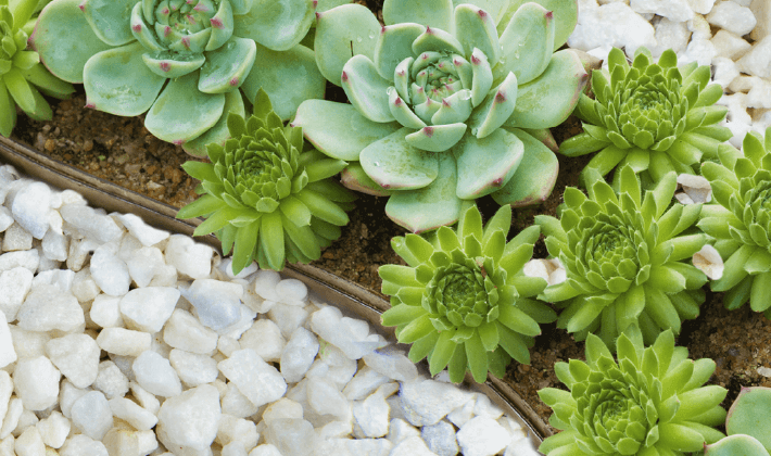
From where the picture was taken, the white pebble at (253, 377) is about 40 cm away.
